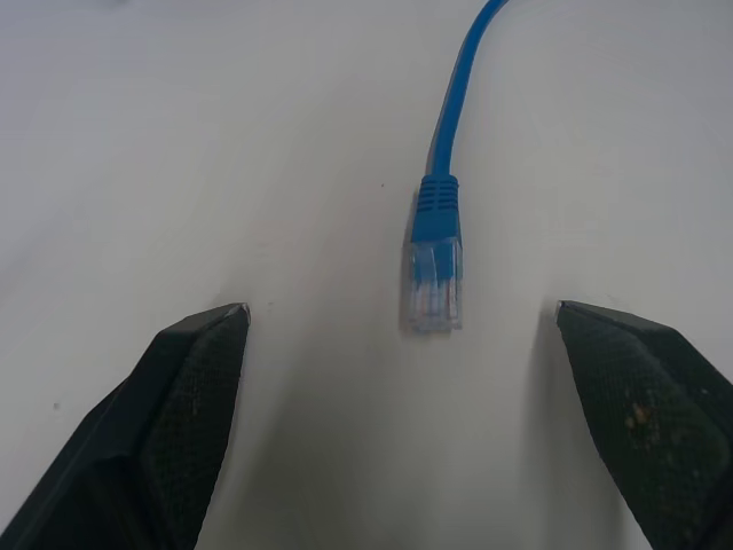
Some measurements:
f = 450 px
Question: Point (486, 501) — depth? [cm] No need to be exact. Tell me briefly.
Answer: Roughly 9cm.

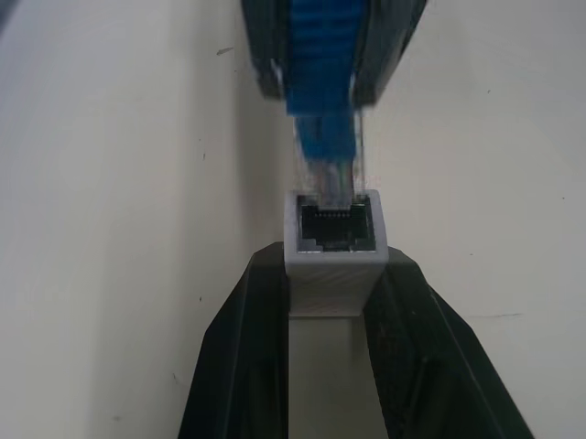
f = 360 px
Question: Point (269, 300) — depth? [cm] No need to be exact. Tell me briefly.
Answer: Roughly 7cm.

